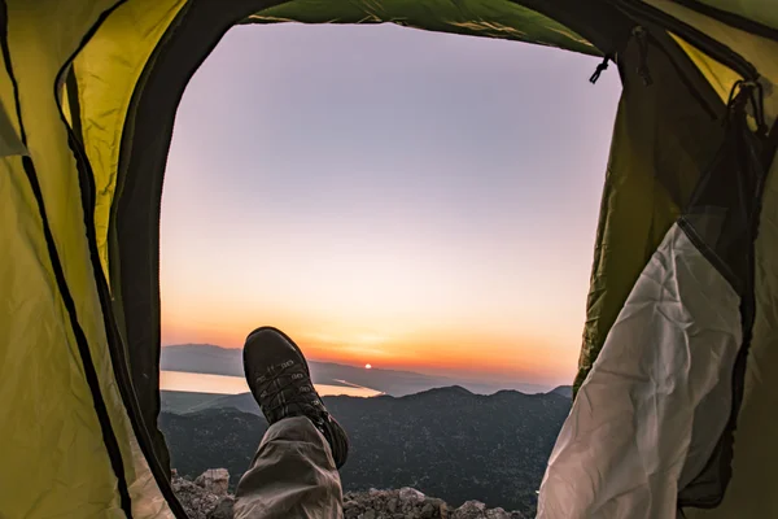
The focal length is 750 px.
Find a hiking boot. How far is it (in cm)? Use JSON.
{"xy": [288, 387], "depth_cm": 125.7}
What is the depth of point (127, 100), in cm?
93.7
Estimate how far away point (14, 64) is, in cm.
74.5
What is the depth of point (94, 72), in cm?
90.0
